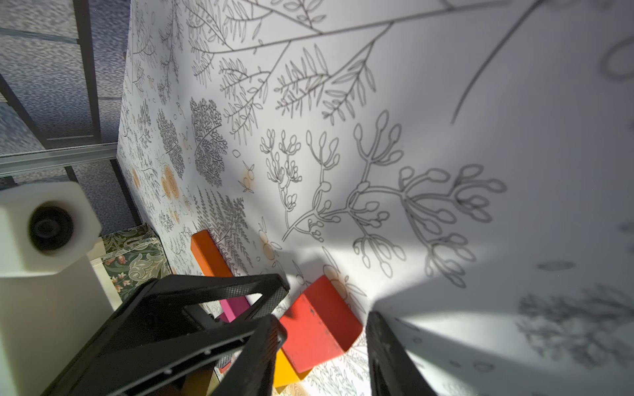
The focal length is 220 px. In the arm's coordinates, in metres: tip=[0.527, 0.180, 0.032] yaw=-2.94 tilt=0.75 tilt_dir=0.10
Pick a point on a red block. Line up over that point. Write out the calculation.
Red block: pixel (322, 325)
Spot straight below the gripper: (327, 320)
Gap right in the image ≈ -0.001 m
Gap up in the image ≈ -0.002 m
Image right, in the arm's axes = (cos(yaw), sin(yaw)) = (cos(-2.94), sin(-2.94)) = (-0.980, -0.200)
Image up, in the arm's axes = (-sin(yaw), cos(yaw)) = (0.200, -0.980)
Move = gap right × image right + gap up × image up = -0.001 × (-0.980, -0.200) + (-0.002) × (0.200, -0.980) = (0.001, 0.002) m
New position = tip + move = (0.527, 0.180) + (0.001, 0.002) = (0.528, 0.182) m
Distance to move = √(0.001² + 0.002²) = 0.002 m
Lined up before the move (within 0.02 m)? 0.002 < 0.02, so yes
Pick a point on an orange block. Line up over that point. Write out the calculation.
Orange block: pixel (205, 252)
Spot straight below the gripper: (327, 320)
Gap right in the image ≈ -0.150 m
Gap up in the image ≈ -0.039 m (measured parallel to the ground, though from here the point appears above the landing spot)
Image right, in the arm's axes = (cos(yaw), sin(yaw)) = (cos(-2.94), sin(-2.94)) = (-0.980, -0.200)
Image up, in the arm's axes = (-sin(yaw), cos(yaw)) = (0.200, -0.980)
Move = gap right × image right + gap up × image up = -0.150 × (-0.980, -0.200) + (-0.039) × (0.200, -0.980) = (0.139, 0.068) m
New position = tip + move = (0.527, 0.180) + (0.139, 0.068) = (0.666, 0.248) m
Distance to move = √(0.139² + 0.068²) = 0.155 m
Lined up before the move (within 0.02 m)? 0.155 ≥ 0.02, so no
